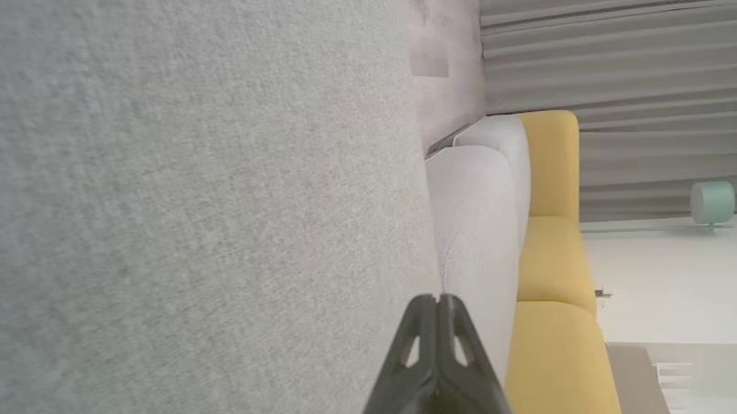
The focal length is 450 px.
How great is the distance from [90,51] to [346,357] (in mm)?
158

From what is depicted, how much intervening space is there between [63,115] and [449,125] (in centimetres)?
222.7

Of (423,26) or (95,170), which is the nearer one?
(95,170)

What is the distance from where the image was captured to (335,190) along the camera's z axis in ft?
0.742

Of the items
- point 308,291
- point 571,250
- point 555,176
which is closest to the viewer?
point 308,291

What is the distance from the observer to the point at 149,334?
0.130 meters

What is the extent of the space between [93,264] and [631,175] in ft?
12.662

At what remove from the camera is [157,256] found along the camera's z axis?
135mm

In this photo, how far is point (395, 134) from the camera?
1.056ft

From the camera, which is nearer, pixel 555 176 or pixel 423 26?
pixel 423 26

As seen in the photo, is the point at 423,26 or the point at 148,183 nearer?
the point at 148,183

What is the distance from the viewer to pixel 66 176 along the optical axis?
0.117 meters

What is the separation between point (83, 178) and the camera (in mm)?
120

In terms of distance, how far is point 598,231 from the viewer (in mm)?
3276

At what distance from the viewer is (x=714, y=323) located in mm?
1792

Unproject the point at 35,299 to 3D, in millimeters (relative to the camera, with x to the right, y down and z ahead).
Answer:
(-74, 21, 107)

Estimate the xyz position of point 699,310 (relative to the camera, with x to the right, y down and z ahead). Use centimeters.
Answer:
(161.2, 48.7, 193.8)

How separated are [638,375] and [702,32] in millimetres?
2643

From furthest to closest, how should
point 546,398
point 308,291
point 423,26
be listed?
point 423,26, point 546,398, point 308,291

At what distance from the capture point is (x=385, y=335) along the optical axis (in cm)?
26.4

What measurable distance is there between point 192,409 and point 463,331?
96mm

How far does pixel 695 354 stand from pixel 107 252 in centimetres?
222.1

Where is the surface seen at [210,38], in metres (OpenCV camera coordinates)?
(-0.051, -0.054, 0.163)
